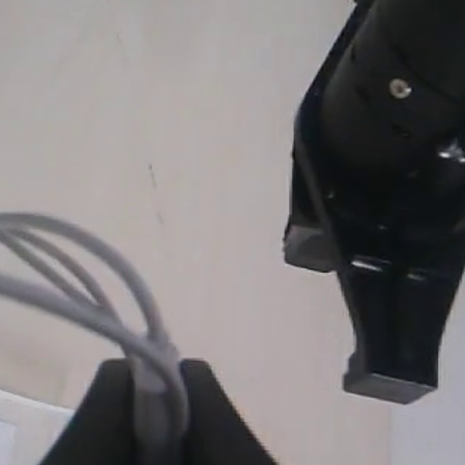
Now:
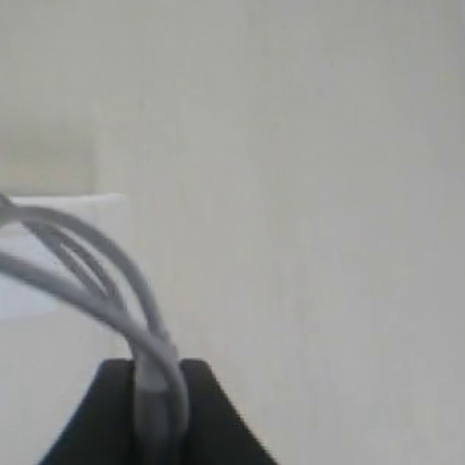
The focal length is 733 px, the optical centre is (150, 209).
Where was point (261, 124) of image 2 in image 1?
hidden
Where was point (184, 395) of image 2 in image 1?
on the gripper
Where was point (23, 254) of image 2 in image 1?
out of view
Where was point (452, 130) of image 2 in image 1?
[360, 442]
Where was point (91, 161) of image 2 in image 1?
[62, 382]
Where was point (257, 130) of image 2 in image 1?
hidden
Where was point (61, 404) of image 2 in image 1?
out of view
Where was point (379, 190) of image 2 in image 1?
out of view
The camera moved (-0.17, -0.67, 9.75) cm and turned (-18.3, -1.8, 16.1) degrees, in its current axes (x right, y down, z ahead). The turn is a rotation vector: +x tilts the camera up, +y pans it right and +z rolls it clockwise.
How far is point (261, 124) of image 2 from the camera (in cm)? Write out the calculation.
Same point in image 1: hidden, so can't triangulate
Estimated depth ≈ 32.9 cm
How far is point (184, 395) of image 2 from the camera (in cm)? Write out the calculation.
Same point in image 1: it moves with the camera, so can't triangulate
Estimated depth ≈ 10.1 cm
